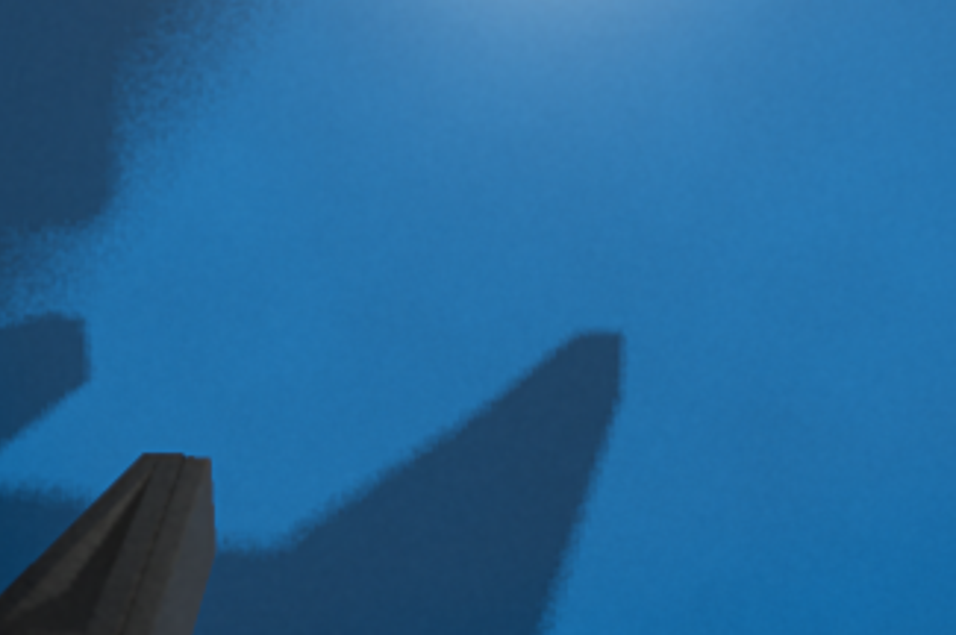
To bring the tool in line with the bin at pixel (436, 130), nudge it left.
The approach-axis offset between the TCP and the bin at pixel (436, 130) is 7.8 centimetres.
